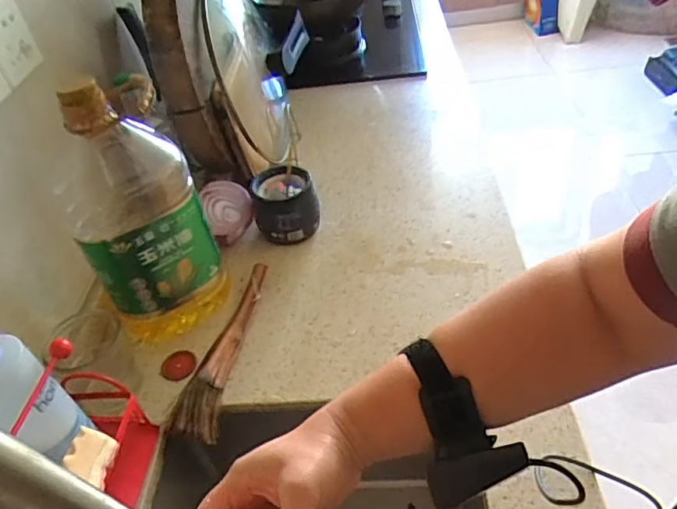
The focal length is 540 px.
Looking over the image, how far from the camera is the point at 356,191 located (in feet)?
3.121

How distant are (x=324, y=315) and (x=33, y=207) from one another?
0.399 m

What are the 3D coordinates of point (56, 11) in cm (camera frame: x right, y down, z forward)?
(-40.3, -34.7, 76.8)

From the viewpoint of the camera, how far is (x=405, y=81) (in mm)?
1261

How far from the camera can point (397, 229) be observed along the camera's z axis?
876 millimetres

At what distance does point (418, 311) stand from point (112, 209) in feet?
1.346

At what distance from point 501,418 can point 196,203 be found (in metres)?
0.450

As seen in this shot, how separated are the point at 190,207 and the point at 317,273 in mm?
226

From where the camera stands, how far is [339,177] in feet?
3.260

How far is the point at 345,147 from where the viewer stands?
1.070 m

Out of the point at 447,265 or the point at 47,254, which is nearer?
the point at 47,254

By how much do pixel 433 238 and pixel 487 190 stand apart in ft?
0.511

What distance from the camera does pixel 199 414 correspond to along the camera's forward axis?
25.10 inches

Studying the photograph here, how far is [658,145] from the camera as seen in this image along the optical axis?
231.3 cm

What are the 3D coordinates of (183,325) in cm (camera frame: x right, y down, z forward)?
(-22.1, 10.2, 76.6)

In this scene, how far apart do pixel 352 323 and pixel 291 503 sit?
0.410 m

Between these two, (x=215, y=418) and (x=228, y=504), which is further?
(x=215, y=418)

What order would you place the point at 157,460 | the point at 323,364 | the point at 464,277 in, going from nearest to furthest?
the point at 157,460 < the point at 323,364 < the point at 464,277

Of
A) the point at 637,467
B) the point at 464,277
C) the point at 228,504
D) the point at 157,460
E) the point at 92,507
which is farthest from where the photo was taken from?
the point at 637,467

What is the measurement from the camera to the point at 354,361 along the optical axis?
0.686 metres

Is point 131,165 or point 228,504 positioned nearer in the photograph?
point 228,504

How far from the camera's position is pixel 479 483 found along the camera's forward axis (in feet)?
1.202

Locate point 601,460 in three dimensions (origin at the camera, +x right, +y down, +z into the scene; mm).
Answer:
(640, 499, 1305)
